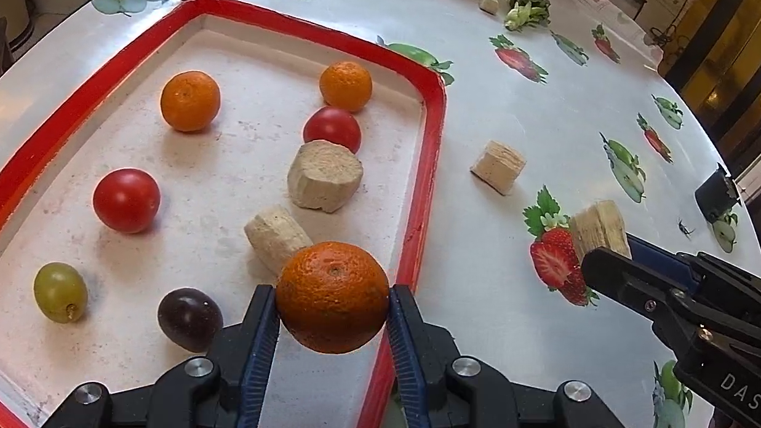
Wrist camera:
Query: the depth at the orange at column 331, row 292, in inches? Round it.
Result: 4 inches
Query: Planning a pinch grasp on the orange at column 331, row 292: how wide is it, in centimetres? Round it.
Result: 3 centimetres
